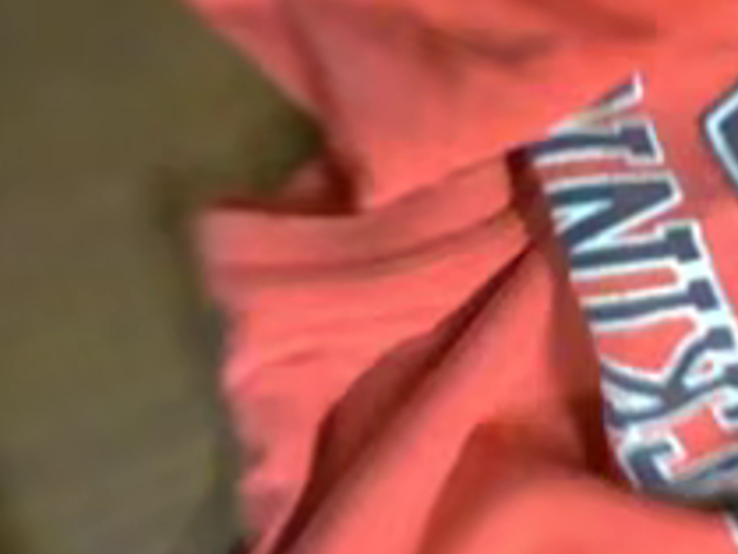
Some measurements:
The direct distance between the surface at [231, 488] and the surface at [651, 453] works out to 10.0 cm.
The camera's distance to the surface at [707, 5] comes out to 25.7 cm.
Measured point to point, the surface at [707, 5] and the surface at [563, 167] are 5.1 cm apart.
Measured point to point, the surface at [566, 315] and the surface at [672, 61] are 6.5 cm apart.
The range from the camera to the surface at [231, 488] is 28.7 cm.
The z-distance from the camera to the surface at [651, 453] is 26.4 cm.
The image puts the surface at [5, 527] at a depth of 29.7 cm.
